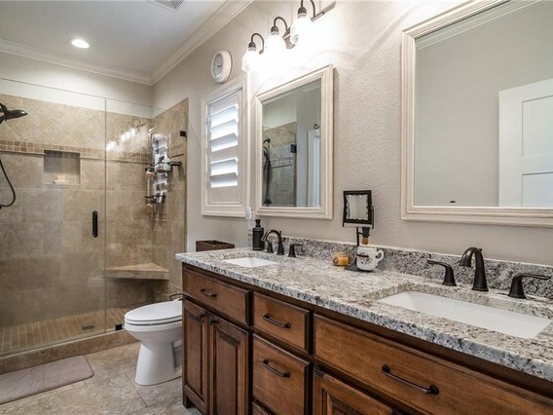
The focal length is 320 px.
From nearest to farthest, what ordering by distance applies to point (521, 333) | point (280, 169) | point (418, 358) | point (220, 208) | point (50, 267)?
point (418, 358) < point (521, 333) < point (280, 169) < point (220, 208) < point (50, 267)

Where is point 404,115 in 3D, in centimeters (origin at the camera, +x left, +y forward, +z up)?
(-55, 139, 40)

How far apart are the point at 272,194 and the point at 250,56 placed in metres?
0.91

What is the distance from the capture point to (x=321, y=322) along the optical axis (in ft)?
3.39

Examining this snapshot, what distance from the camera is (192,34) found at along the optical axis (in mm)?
2847

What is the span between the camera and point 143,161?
11.7 feet

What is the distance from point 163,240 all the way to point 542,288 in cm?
324

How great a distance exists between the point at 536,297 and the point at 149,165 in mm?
3504

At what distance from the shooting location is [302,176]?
1911 mm

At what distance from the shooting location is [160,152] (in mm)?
3549

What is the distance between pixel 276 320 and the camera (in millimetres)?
1208

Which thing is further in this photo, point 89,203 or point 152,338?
point 89,203

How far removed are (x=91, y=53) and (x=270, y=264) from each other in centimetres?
298

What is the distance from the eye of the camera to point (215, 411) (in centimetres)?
158

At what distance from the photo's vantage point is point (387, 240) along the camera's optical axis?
148 centimetres

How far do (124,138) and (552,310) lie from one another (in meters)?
3.64

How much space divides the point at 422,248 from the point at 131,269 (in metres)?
2.99

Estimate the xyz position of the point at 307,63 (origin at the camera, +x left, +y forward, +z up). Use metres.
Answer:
(-0.18, 1.88, 0.83)

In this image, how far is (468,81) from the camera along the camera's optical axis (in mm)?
1257

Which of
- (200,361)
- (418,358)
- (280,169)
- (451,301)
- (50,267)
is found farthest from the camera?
(50,267)

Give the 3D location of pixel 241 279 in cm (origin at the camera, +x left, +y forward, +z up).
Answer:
(15, 136, -30)

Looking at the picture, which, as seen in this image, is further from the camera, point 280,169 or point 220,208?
point 220,208

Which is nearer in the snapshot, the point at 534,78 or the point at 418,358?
the point at 418,358
